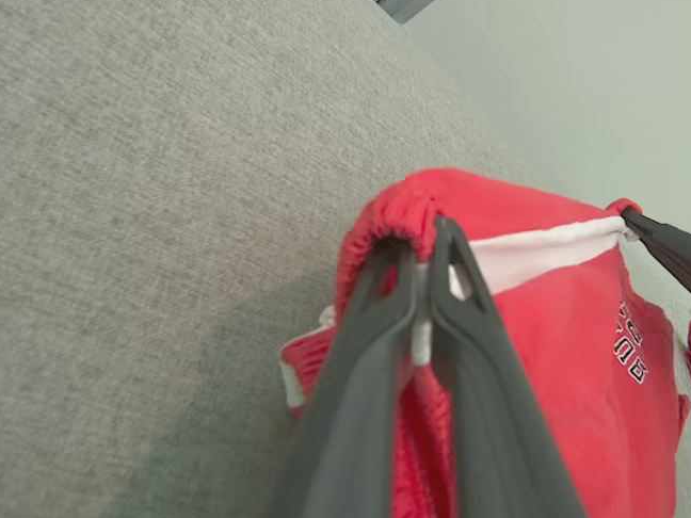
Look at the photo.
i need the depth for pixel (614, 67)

Estimated at 0.626 meters.

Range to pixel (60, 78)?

Roughly 0.131 meters from the viewpoint.

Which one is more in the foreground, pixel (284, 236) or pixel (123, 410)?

Should be pixel (123, 410).

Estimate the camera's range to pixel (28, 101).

Somewhere near 0.124 meters.

